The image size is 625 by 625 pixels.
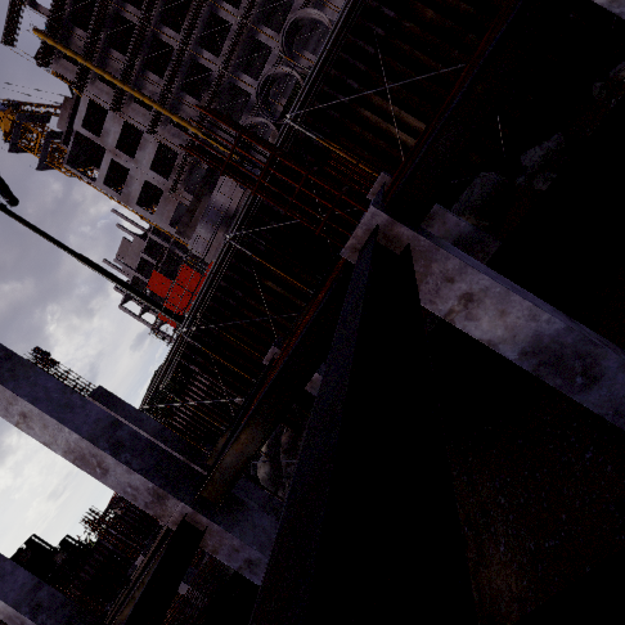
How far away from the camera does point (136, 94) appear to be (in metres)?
33.6

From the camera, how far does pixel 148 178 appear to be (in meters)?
38.8

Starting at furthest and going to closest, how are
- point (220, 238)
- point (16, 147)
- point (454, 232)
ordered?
point (16, 147) → point (220, 238) → point (454, 232)

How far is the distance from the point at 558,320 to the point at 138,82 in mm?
41866

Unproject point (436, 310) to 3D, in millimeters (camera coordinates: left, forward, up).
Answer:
(-1275, 4349, 31)

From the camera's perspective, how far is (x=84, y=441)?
6.05 meters

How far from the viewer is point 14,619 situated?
8242mm

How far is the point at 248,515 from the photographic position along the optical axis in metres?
6.56

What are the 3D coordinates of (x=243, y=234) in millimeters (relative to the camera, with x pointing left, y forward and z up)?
(2435, 14175, 2748)

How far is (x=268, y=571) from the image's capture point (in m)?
1.09

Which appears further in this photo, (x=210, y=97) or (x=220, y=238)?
(x=210, y=97)

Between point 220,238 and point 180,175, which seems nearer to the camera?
point 220,238

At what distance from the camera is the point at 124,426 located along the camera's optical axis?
258 inches

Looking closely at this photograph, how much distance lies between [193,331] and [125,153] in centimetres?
3094

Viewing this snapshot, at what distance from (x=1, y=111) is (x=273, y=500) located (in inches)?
2519

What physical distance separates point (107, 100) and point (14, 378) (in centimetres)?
3995

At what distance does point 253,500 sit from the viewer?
1291 centimetres

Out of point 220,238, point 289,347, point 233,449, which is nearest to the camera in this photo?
point 233,449

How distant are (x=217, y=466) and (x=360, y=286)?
14.3ft

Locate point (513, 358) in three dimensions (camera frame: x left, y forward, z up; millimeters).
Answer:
(-2057, 4400, -455)

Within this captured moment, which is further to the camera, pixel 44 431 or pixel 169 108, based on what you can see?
pixel 169 108

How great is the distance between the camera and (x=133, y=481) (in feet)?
20.2

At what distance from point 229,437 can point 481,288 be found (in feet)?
18.3
